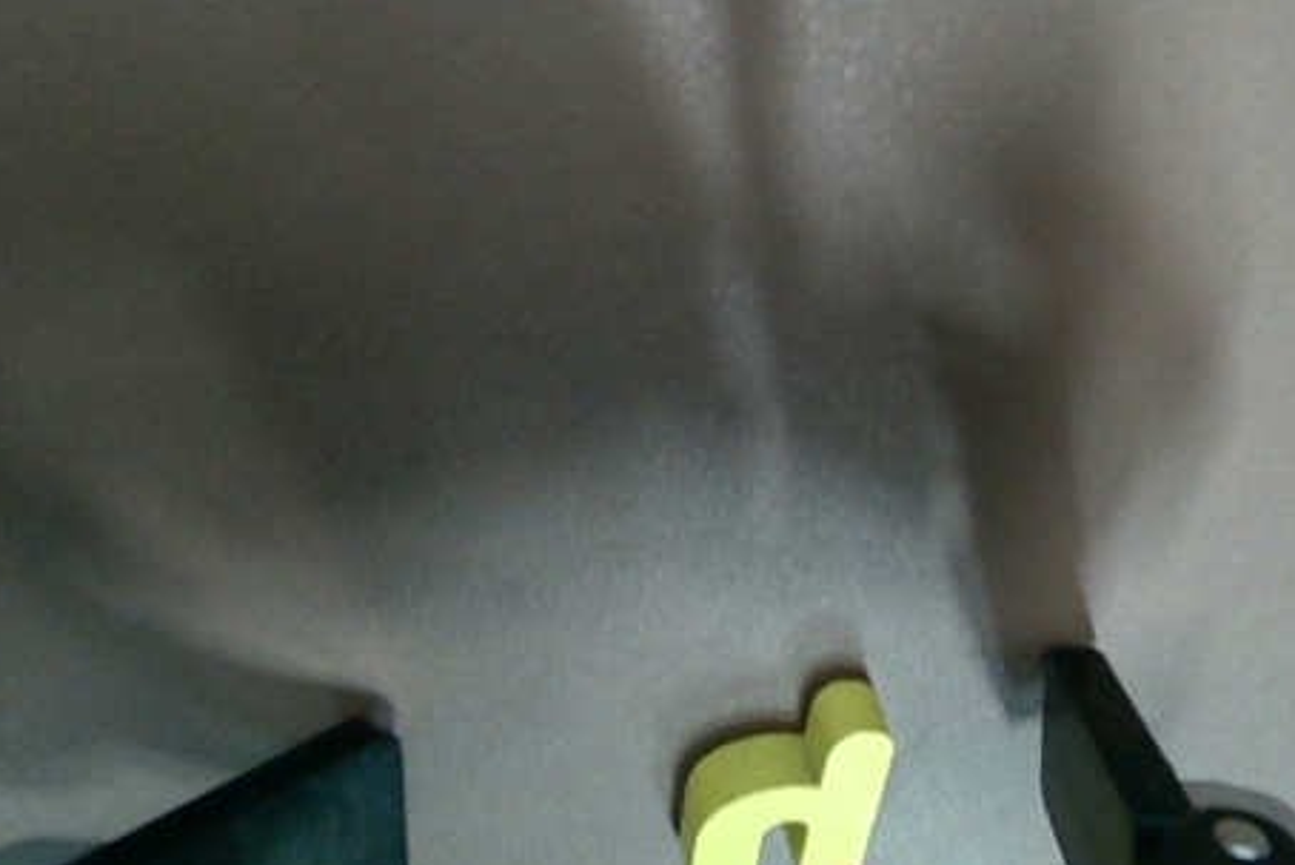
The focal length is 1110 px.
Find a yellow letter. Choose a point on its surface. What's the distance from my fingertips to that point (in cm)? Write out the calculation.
Where the fingertips would meet: at (715, 695), depth ≈ 16.4 cm
Yellow letter: at (811, 780), depth ≈ 13.3 cm
Forward = object depth − fingertip depth = 13.3 − 16.4 = -3.1 cm
Right of the fingertips ≈ 1.4 cm
Down from the fingertips ≈ -0.2 cm
Distance = √(forward² + right² + down²) = √((-3.1)² + 1.4² + (-0.2)²) = 3.4 cm
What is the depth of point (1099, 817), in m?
0.12
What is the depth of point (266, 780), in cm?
11.9
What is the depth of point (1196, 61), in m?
0.10
